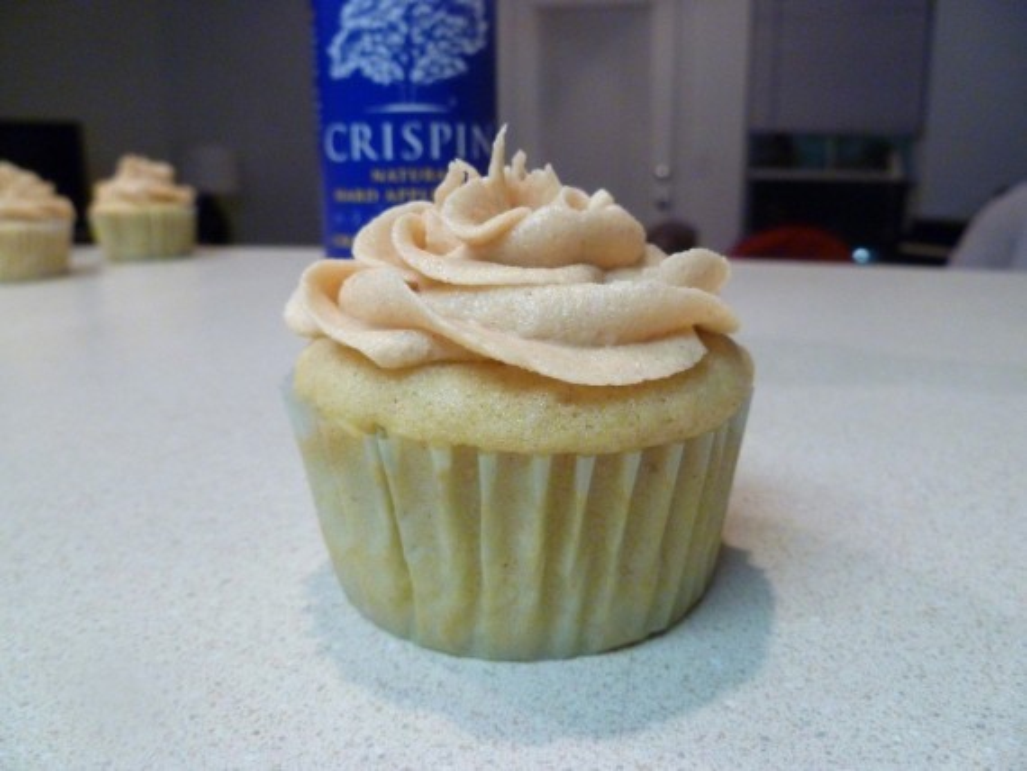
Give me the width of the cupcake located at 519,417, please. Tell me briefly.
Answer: roughly 7.4cm
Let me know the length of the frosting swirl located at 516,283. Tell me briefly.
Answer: Estimated 7.1cm.
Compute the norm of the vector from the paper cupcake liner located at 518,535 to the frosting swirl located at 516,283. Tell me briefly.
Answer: About 4.1cm, straight-line.
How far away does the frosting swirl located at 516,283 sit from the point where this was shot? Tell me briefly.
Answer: Approximately 22.4cm.
